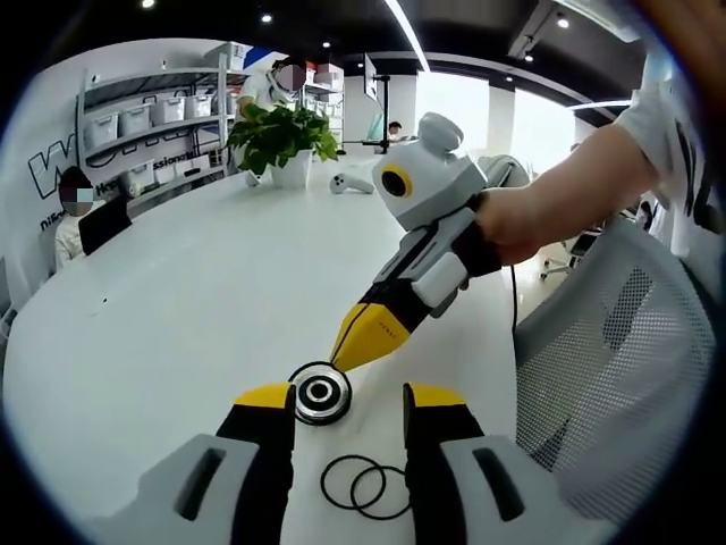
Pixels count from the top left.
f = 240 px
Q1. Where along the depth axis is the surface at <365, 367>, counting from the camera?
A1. 20.5 centimeters.

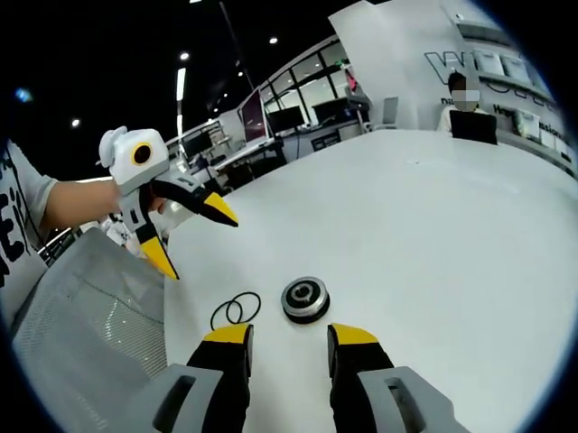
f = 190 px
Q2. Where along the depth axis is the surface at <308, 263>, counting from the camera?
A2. 21.6 centimeters.

